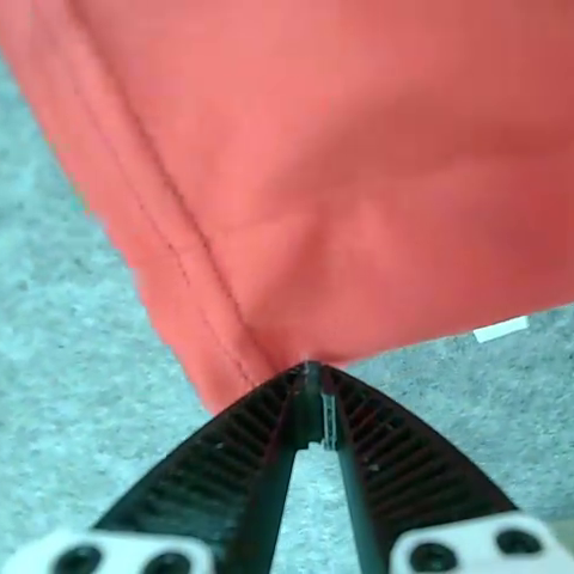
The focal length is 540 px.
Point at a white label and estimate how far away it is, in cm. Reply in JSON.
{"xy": [501, 329], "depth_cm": 15.2}
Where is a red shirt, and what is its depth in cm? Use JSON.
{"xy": [429, 168], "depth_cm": 12.4}
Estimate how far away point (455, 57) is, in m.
0.113
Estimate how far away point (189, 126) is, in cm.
11.6
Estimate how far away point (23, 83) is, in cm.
10.9
